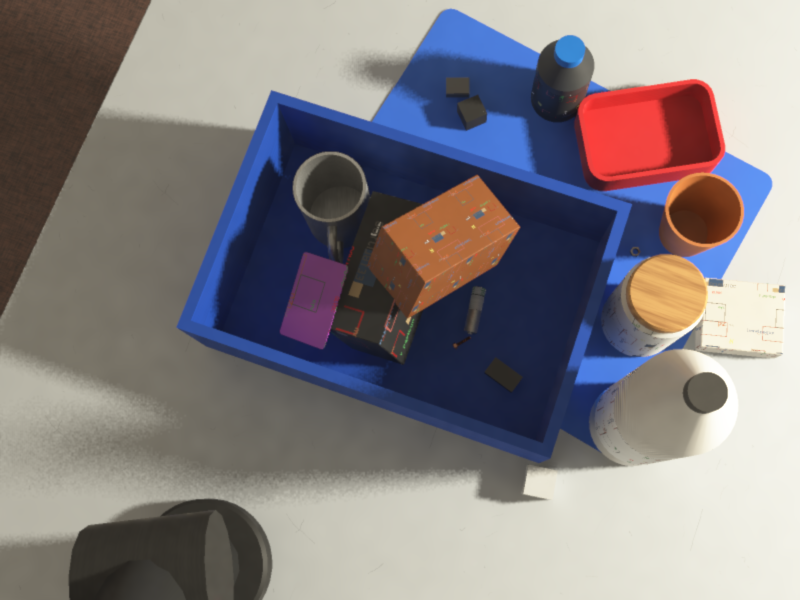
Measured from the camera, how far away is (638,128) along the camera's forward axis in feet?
3.57

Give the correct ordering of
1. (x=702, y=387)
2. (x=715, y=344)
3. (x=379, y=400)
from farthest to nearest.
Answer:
(x=715, y=344) > (x=379, y=400) > (x=702, y=387)

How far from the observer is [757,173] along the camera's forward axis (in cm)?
107.5

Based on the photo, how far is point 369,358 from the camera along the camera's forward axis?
1.05m

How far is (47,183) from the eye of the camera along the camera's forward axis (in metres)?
2.02

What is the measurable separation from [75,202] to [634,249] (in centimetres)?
62.9

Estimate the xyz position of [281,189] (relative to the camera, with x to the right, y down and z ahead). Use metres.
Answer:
(-0.133, -0.124, 1.095)

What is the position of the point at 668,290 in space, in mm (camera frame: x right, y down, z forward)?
(249, -9, 903)

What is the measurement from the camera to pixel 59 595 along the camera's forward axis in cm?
102.2

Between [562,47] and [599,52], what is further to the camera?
[599,52]

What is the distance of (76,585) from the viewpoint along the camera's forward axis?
78.8 centimetres

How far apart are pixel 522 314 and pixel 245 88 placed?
16.23 inches

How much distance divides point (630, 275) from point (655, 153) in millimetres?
220

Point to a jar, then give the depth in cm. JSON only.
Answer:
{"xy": [654, 305], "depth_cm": 90.1}

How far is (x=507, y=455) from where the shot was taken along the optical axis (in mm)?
1029

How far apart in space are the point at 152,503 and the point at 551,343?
458 mm

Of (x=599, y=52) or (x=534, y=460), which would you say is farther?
(x=599, y=52)

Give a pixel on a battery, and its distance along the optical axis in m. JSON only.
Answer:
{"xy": [474, 310], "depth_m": 1.042}

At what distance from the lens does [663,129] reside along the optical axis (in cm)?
108.8
